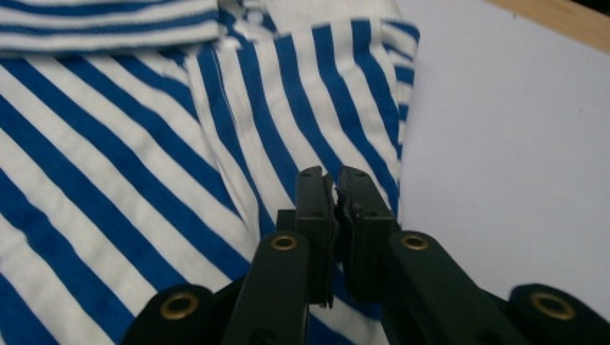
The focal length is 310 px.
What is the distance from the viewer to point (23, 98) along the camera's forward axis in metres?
0.140

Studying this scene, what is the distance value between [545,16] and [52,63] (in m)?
0.346

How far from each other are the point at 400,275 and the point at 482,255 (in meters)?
0.082

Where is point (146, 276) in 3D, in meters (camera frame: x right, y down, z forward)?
(-0.055, 0.037, 0.109)

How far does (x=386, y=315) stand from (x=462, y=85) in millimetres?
148

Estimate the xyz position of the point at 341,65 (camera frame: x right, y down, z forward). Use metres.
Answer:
(0.019, -0.053, 0.156)

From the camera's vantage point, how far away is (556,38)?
0.207m

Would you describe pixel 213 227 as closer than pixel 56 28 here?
Yes

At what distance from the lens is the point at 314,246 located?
0.248 ft

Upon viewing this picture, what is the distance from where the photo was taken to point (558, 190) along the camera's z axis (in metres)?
0.146

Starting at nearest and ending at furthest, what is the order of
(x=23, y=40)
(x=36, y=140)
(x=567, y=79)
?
(x=36, y=140)
(x=23, y=40)
(x=567, y=79)

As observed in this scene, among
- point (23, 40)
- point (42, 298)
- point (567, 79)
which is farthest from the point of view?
point (567, 79)

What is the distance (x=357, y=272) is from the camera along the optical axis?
0.248 feet

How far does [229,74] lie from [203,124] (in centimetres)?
2.8

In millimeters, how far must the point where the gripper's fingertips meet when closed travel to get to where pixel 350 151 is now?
30

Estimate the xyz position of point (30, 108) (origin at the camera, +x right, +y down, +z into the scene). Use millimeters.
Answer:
(-121, -28, 138)

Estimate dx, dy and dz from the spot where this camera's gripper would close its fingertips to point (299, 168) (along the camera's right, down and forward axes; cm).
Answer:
(-1.1, -0.8, 1.9)

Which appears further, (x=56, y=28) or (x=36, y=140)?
(x=56, y=28)

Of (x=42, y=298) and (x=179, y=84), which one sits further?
(x=179, y=84)

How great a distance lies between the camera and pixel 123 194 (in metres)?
0.120

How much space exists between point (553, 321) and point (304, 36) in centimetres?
14.4

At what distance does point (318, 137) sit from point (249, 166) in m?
0.032

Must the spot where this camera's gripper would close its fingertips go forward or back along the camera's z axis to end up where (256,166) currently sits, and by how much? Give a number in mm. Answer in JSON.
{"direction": "forward", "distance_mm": 20}

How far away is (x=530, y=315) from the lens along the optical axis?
5.3 cm

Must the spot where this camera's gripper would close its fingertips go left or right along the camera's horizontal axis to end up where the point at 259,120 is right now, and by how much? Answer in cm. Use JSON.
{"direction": "left", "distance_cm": 2.9}

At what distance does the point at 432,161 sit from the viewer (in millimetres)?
146

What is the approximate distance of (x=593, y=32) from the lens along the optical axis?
250mm
